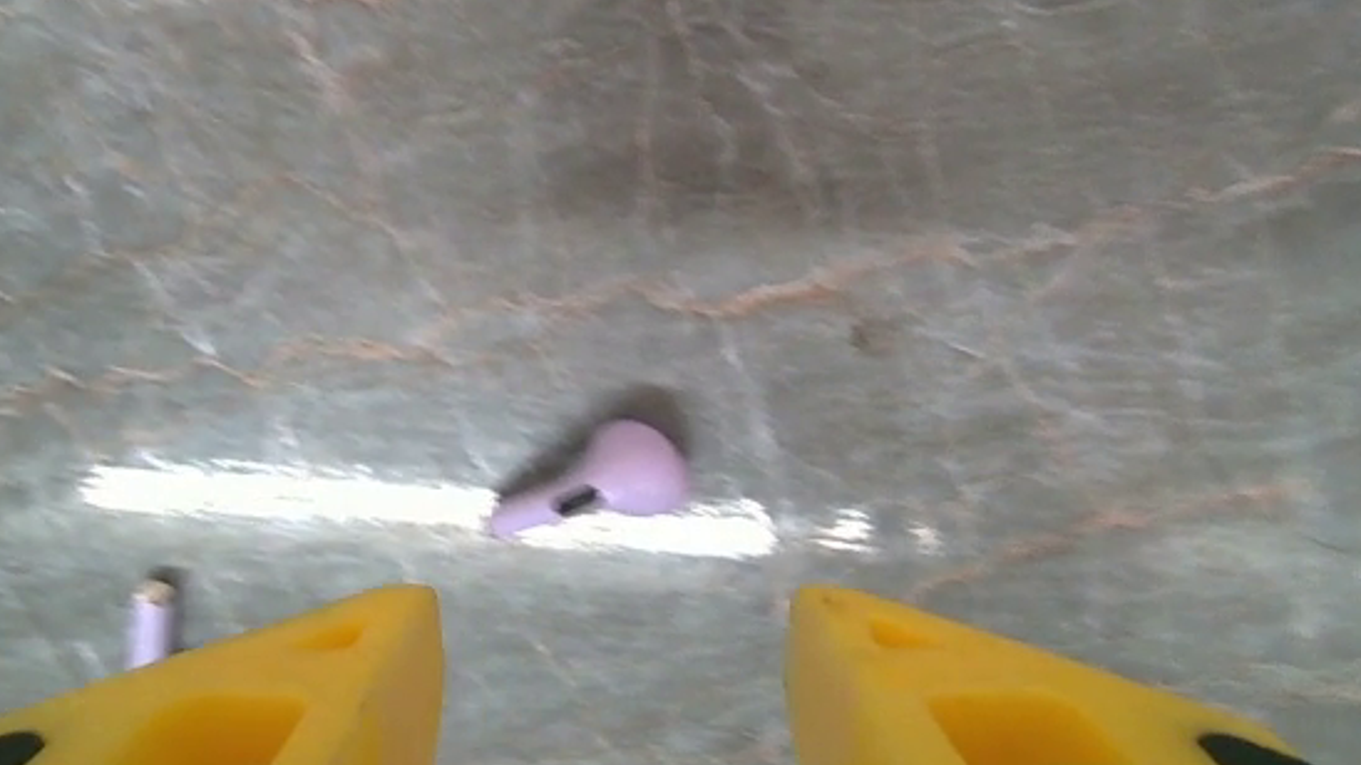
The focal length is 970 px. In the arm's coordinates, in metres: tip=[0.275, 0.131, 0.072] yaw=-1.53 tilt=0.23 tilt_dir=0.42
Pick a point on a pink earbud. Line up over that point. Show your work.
Pink earbud: pixel (632, 470)
Going straight down, the gripper lands at: (647, 400)
Gap right in the picture ≈ -0.002 m
Gap up in the picture ≈ -0.009 m
Picture right, in the arm's axes = (cos(yaw), sin(yaw)) = (cos(-1.53), sin(-1.53)) = (0.041, -0.999)
Picture up, in the arm's axes = (-sin(yaw), cos(yaw)) = (0.999, 0.041)
Move = gap right × picture right + gap up × picture up = -0.002 × (0.041, -0.999) + (-0.009) × (0.999, 0.041) = (-0.009, 0.002) m
Goal = tip + move = (0.275, 0.131) + (-0.009, 0.002) = (0.266, 0.133) m
Length of the move = √((-0.009)² + 0.002²) = 0.009 m
Lined up before moving (within 0.02 m)? 0.009 < 0.02, so yes
